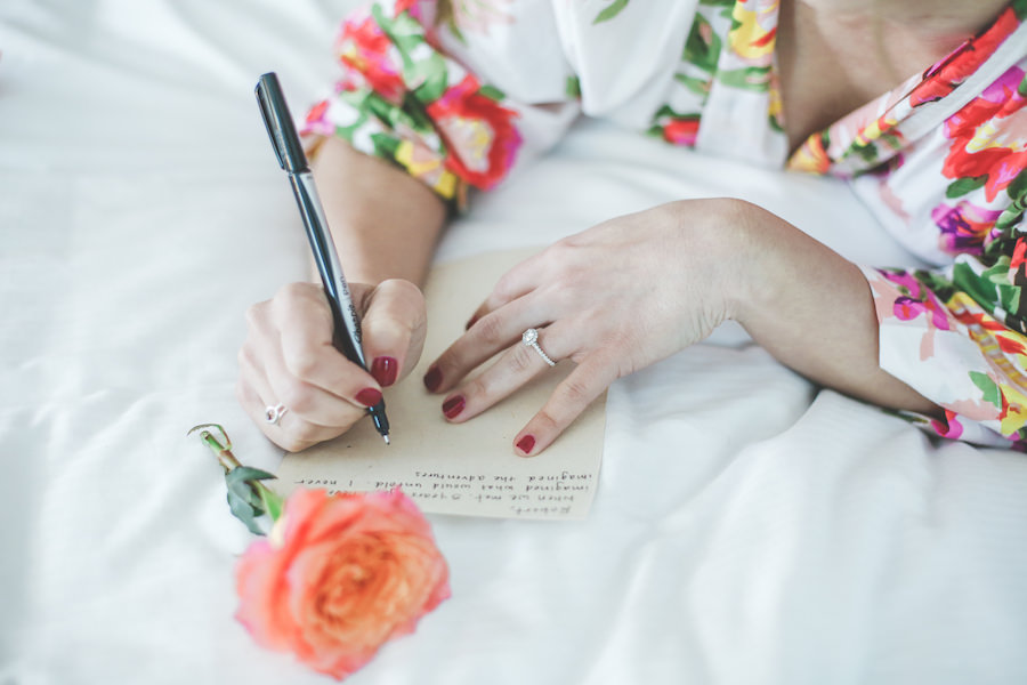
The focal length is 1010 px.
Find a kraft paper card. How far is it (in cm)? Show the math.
Position in the image: (470, 444)
Opposite edges: (285, 456), (603, 426)
Span in pixels = sqrt((603 - 285)**2 + (456 - 426)**2) = 319 px
Physical span ~ 12.6 cm
Depth = focal length * physical span / span in pixels = 1010 * 12.6 / 319 = 39.9 cm
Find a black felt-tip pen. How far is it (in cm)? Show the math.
Position in the image: (315, 230)
Opposite edges: (264, 75), (387, 442)
Span in pixels = sqrt((387 - 264)**2 + (442 - 75)**2) = 387 px
Physical span ~ 14.1 cm
Depth = focal length * physical span / span in pixels = 1010 * 14.1 / 387 = 36.8 cm
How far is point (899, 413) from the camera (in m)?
0.46
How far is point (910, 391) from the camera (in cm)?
45.2
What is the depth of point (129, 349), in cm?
44.4
